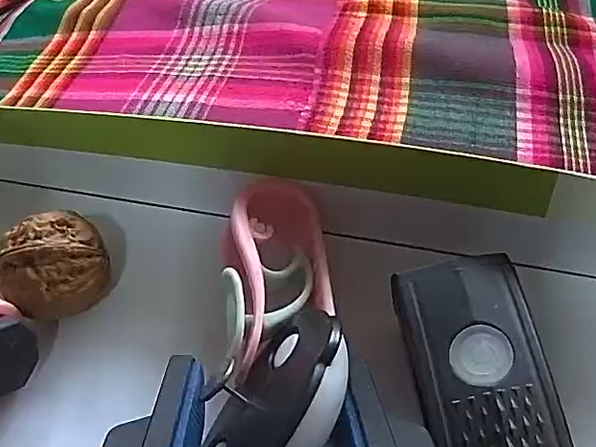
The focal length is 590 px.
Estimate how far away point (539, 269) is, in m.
0.14
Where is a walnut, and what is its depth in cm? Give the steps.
Position in the image: (54, 261)
Edge pixels: (46, 212), (59, 317)
Span in the image = √((59 - 46)² + (317 - 212)²) = 106 px
True span ≈ 2.7 cm
Distance from the camera = focal length × true span / span in the image = 590 × 2.7 / 106 = 15.0 cm
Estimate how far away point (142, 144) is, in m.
0.15
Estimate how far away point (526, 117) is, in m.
0.17
